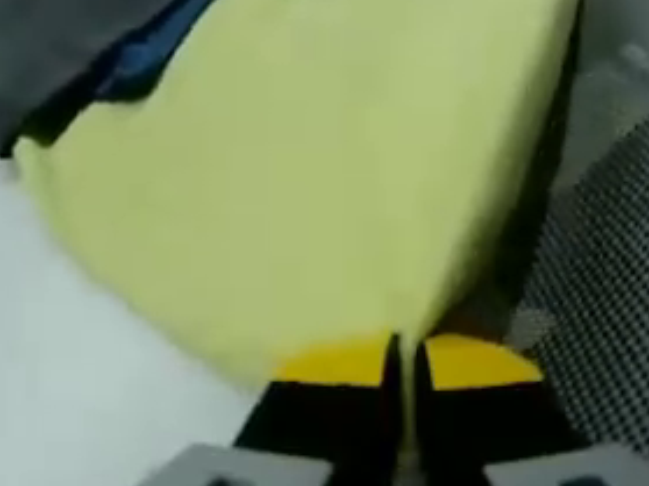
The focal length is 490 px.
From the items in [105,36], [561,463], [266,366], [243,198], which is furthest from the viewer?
[105,36]

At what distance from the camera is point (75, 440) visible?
0.160 m

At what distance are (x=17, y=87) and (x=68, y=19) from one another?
0.052 m

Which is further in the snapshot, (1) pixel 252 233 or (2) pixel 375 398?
(1) pixel 252 233

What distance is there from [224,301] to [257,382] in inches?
1.24

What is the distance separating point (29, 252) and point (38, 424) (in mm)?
72

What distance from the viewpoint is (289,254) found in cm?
18.1

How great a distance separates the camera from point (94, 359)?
0.173m

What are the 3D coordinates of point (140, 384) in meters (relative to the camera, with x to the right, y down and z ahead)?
(-0.069, 0.055, 0.171)

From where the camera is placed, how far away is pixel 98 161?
0.204 meters

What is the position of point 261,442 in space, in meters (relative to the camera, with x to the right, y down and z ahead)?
(-0.012, 0.036, 0.082)

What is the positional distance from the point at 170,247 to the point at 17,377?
8.9 cm

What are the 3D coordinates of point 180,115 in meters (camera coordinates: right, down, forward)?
(-0.067, -0.055, 0.213)

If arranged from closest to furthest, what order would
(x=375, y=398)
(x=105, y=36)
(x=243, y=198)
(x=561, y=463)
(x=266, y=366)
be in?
(x=561, y=463) → (x=375, y=398) → (x=266, y=366) → (x=243, y=198) → (x=105, y=36)

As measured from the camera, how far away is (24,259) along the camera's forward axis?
18.6 centimetres

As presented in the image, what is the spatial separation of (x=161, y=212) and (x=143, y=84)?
7.1cm

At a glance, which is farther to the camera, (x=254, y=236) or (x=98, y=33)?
(x=98, y=33)

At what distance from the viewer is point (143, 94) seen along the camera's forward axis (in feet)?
0.717

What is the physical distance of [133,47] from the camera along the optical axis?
224 mm

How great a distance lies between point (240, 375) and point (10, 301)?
0.104 metres

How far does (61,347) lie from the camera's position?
0.174m

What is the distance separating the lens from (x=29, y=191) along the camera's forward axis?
0.646 feet
